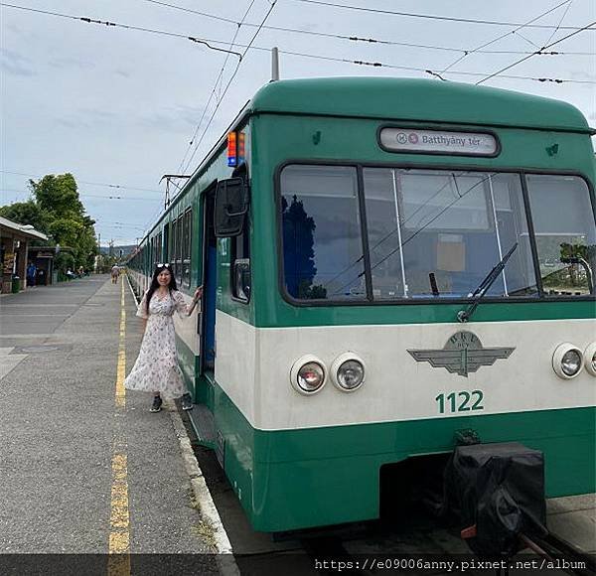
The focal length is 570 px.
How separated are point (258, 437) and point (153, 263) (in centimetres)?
1224

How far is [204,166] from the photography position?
5078 millimetres

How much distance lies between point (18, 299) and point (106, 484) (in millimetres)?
23375

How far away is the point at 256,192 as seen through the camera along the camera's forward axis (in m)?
3.07

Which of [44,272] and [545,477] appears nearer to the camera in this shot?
[545,477]

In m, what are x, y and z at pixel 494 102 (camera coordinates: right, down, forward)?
(1.18, -1.11, 3.43)

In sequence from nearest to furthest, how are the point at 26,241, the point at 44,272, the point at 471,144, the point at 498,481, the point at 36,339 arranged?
the point at 498,481 → the point at 471,144 → the point at 36,339 → the point at 26,241 → the point at 44,272

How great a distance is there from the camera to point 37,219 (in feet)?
125

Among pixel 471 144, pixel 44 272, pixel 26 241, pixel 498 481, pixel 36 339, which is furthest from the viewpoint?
pixel 44 272

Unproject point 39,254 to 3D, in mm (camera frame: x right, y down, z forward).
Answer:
(-16796, -2160, 37062)

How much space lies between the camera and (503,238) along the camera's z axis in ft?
11.2

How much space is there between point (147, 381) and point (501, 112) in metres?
4.65

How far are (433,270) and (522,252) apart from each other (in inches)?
23.4

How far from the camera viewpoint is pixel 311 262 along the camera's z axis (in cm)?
310

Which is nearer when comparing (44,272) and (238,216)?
(238,216)

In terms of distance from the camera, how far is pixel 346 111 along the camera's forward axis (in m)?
3.17

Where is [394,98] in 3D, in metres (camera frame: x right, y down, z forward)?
(0.55, -1.08, 3.27)

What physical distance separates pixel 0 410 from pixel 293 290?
541cm

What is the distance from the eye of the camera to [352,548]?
3.64 metres

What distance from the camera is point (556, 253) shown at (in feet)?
11.5

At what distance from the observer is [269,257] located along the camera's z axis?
3.02 meters

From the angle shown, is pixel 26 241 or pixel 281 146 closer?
pixel 281 146

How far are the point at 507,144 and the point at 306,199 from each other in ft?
4.24
